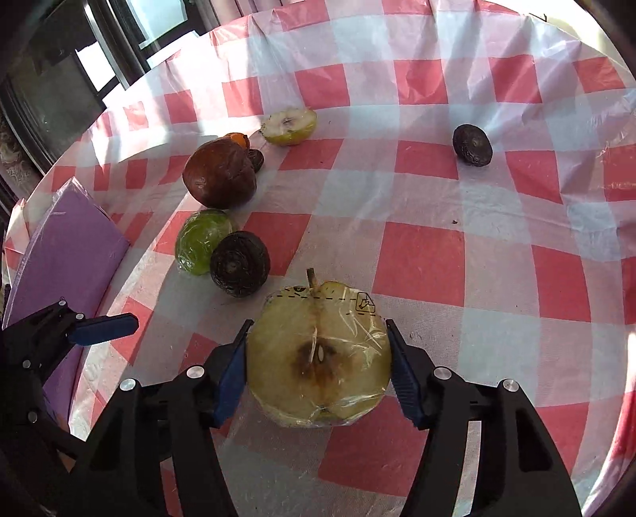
Operator: What's the straight distance from the small dark fruit @ (x=473, y=145) over to the large brown apple @ (x=221, y=177)? (Unit: cm) Digits only.
Robot: 21.0
Operator: What's the straight distance from the wrinkled dark fruit @ (x=241, y=269) over to the wrapped green fruit @ (x=201, y=241)? (Unit: cm) Digits only.
Robot: 4.7
Operator: What's the straight distance from the spot at (x=371, y=186) over to the spot at (x=364, y=70)? (Unit: cm) Digits only.
Robot: 15.0
Operator: What's the straight distance from the spot at (x=394, y=182) over to the spot at (x=322, y=88)? (Unit: cm) Digits only.
Robot: 15.7
Operator: What's the straight distance from the spot at (x=327, y=149) over to the spot at (x=478, y=335)? (Unit: cm) Digits only.
Robot: 21.3
Operator: Determine whether the wrinkled dark fruit @ (x=241, y=269) is located at a distance greater than 20 cm from the camera.
Robot: nope
Operator: Find out if the large brown apple @ (x=221, y=177) is farther than 39 cm from the camera
Robot: nope
